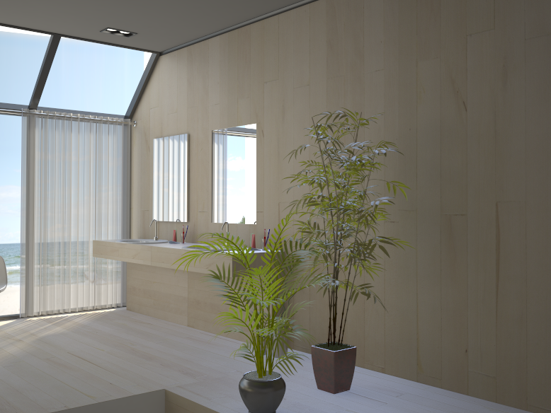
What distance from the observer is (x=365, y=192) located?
3766mm

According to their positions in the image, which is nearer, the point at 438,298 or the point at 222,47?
the point at 438,298

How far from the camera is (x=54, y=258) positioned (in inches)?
249

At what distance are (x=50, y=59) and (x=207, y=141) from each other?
68.1 inches

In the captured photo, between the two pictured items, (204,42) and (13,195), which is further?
(13,195)

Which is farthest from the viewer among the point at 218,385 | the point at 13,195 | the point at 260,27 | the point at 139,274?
the point at 13,195

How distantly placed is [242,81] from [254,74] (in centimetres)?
17

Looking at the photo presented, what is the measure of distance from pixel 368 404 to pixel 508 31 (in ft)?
7.52

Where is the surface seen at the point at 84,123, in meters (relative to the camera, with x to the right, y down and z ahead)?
(-2.01, -0.88, 6.53)

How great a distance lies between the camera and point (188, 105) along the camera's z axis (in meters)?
6.13

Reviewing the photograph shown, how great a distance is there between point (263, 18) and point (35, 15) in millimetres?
1942

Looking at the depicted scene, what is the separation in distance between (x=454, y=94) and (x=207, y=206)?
2.72 m

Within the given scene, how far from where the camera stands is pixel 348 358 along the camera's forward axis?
3.87 meters

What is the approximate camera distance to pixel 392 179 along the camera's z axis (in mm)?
4264

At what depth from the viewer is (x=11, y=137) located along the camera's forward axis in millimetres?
15590

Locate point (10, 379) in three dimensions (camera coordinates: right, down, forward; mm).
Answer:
(-1726, 1130, 4052)

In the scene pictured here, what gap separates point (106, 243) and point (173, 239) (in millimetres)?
760

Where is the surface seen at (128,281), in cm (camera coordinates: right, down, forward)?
(-160, 82, 677)

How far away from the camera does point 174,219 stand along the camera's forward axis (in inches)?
247

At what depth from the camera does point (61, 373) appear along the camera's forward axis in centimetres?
420

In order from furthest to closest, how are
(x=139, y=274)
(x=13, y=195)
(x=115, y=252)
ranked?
(x=13, y=195)
(x=139, y=274)
(x=115, y=252)

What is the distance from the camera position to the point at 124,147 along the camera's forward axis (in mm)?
6885

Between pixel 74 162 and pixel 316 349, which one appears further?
pixel 74 162
